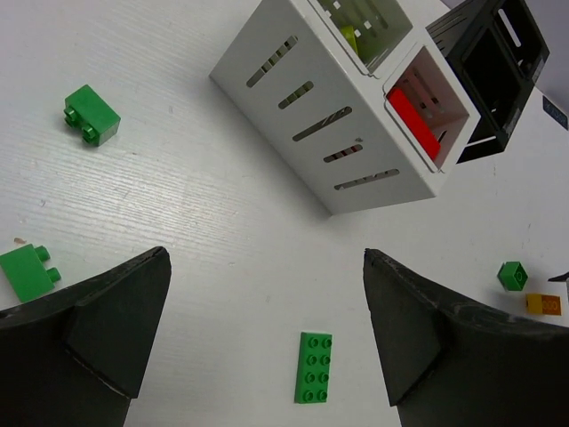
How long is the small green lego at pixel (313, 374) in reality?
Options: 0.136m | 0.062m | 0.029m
0.062m
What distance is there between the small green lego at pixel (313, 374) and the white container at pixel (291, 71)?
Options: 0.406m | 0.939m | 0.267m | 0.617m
0.267m
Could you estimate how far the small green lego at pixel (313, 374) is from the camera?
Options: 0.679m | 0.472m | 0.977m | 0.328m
0.328m
